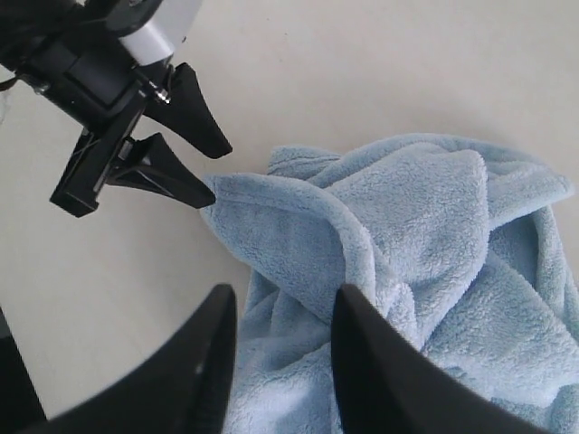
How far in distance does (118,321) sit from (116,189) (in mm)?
111

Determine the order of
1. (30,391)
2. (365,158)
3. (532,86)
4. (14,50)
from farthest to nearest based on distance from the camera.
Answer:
1. (532,86)
2. (30,391)
3. (365,158)
4. (14,50)

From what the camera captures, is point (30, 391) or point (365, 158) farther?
point (30, 391)

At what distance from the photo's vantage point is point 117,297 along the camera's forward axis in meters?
0.359

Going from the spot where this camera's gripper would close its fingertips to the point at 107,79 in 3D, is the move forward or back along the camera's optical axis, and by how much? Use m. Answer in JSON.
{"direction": "forward", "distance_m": 0.109}

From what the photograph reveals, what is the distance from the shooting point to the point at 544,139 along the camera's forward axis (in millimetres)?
369

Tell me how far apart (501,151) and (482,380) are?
148 millimetres

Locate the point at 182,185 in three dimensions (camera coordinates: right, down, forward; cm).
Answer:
(-6.0, -0.7, 25.5)

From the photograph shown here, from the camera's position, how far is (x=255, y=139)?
1.285ft

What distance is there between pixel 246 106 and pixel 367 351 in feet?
1.121

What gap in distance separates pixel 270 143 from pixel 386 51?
0.136 m

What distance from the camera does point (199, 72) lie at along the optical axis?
16.43 inches

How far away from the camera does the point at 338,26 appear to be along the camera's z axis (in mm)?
419

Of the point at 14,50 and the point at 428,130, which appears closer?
the point at 14,50

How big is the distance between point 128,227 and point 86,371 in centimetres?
11.4

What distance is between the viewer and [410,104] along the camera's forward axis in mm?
390

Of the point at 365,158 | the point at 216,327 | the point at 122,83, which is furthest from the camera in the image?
the point at 365,158

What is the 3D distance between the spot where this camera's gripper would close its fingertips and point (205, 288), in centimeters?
24.6

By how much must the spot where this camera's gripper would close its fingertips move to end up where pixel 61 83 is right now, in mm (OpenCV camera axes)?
(-110, -88, 99)

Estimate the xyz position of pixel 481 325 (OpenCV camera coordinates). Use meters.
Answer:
(0.110, 0.072, 0.254)

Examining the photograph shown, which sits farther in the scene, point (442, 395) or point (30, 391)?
point (30, 391)

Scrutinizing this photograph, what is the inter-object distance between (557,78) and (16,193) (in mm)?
478

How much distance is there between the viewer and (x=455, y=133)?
378 mm

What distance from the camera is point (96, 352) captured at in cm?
34.7

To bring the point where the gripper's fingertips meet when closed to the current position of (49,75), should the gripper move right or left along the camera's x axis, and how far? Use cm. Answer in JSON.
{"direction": "left", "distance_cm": 11.4}

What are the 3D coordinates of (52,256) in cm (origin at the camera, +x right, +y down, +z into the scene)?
(-19.6, 4.8, 37.4)

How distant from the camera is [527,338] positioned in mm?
246
